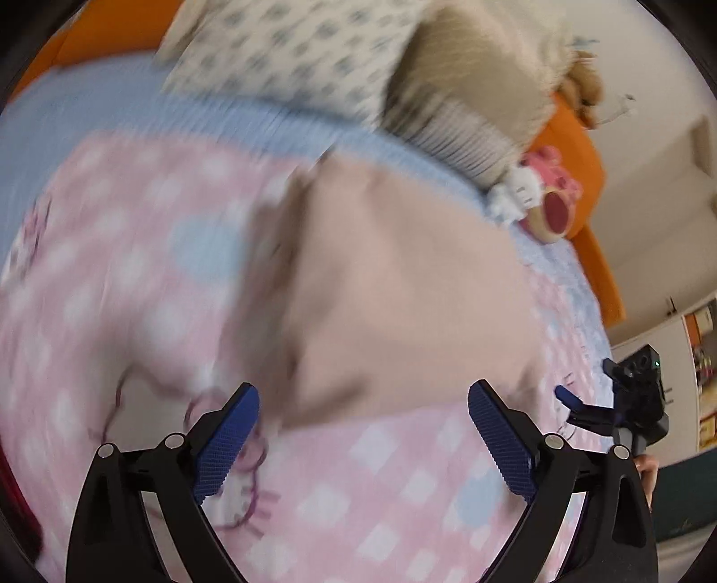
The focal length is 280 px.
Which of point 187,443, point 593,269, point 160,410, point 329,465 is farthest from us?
point 593,269

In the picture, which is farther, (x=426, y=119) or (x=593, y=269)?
(x=593, y=269)

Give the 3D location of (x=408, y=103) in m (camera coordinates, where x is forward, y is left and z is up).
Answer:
(0.427, -0.092, 0.403)

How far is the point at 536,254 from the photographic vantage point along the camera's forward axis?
63.7cm

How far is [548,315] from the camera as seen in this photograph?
487 millimetres

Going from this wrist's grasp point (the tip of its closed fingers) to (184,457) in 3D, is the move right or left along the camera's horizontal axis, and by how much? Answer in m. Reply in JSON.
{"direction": "left", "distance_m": 0.050}

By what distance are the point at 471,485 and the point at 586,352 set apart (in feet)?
1.882

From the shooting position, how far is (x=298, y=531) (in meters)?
0.151

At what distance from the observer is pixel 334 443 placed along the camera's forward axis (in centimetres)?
19.7

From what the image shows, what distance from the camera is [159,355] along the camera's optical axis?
0.167 meters

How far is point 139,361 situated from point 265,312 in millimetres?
116

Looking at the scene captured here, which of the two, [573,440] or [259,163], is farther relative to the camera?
[573,440]

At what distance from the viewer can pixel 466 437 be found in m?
0.255

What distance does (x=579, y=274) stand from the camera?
2.637ft

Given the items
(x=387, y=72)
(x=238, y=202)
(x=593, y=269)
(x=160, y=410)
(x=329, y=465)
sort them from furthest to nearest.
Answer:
(x=593, y=269), (x=387, y=72), (x=238, y=202), (x=329, y=465), (x=160, y=410)

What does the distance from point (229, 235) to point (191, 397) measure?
15.2 cm

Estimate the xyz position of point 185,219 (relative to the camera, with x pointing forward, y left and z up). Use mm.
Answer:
(217, 170, 86)

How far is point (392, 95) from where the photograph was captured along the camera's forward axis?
0.430m

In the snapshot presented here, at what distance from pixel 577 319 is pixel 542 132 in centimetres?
56.8

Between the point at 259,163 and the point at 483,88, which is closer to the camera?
the point at 259,163

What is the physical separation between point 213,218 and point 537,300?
0.593m

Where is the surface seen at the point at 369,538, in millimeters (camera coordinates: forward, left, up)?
(167, -7, -191)

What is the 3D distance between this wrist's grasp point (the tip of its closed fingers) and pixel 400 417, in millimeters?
128

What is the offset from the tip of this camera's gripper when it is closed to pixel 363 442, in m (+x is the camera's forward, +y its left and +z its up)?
(0.076, -0.002, -0.077)

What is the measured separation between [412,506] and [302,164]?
0.408 metres

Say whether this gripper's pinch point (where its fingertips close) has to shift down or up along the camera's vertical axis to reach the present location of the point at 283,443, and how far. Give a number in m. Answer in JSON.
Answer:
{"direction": "down", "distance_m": 0.066}

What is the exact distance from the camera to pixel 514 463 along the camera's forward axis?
6.7cm
